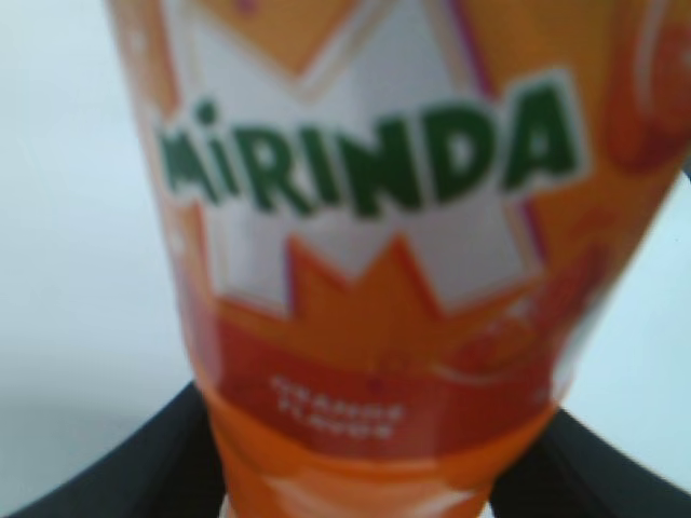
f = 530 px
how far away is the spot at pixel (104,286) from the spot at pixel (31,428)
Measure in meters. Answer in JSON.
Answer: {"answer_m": 0.059}
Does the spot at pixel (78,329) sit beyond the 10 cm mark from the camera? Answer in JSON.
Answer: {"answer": true}
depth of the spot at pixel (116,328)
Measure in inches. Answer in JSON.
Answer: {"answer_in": 7.5}
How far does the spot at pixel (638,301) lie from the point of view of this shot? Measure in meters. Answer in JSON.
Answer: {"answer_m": 0.213}
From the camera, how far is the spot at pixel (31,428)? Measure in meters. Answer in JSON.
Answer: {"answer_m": 0.161}
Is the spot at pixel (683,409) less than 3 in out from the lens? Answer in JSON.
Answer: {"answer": false}
